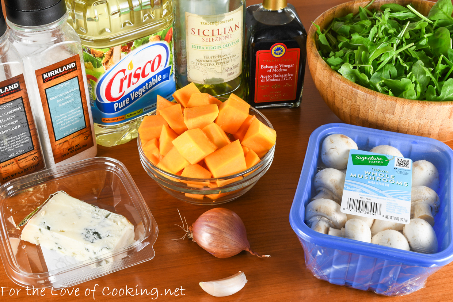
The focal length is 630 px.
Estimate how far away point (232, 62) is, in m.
0.619
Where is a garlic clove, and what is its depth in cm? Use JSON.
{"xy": [225, 285], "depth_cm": 49.7}
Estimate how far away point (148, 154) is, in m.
0.544
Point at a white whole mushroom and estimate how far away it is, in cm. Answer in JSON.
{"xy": [324, 215], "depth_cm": 48.6}
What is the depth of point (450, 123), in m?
0.552
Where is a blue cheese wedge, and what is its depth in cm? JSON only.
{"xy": [77, 228], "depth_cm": 50.8}
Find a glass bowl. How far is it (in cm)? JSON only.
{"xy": [207, 191], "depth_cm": 52.9}
